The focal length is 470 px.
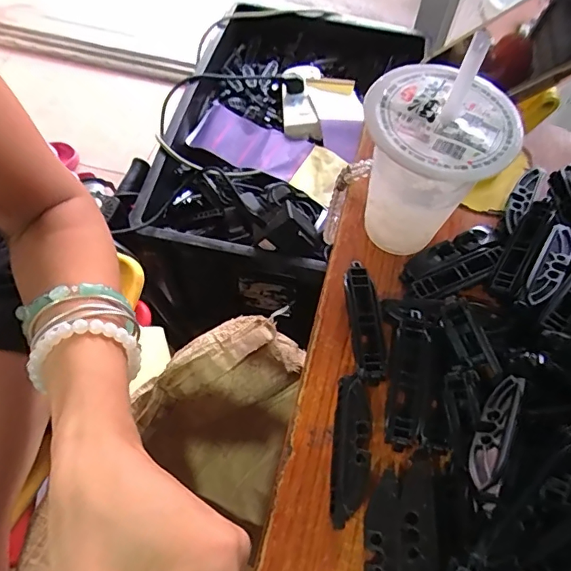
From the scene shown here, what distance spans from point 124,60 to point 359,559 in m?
1.353

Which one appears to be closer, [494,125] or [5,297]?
[494,125]

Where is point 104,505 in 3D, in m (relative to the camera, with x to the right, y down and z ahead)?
(-0.068, 0.083, 0.177)

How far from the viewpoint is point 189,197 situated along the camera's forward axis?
0.801 metres

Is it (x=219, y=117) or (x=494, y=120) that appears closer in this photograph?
(x=494, y=120)

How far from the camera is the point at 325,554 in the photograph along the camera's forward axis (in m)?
0.242

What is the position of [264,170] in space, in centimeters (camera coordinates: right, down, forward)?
(-3.3, -18.8, 79.2)

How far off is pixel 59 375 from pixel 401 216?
0.704ft

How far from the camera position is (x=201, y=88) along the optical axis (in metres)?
0.894

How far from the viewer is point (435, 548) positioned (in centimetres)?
23.4

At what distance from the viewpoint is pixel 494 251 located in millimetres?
323

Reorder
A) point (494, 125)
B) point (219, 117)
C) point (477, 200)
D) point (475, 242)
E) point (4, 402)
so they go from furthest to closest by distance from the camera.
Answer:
point (219, 117) → point (477, 200) → point (475, 242) → point (4, 402) → point (494, 125)

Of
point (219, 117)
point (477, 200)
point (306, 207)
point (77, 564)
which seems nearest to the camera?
point (77, 564)

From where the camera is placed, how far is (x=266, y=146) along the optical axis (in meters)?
0.847

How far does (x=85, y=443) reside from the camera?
0.200 metres

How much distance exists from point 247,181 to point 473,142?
579 millimetres

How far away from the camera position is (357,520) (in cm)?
25.1

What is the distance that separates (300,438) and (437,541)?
0.294 ft

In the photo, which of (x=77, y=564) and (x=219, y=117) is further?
(x=219, y=117)

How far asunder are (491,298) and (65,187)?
28.3cm

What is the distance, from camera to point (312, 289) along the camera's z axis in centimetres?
72.6

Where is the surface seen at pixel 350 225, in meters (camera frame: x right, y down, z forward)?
(0.048, -0.044, 0.349)

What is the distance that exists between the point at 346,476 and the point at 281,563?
0.181 feet
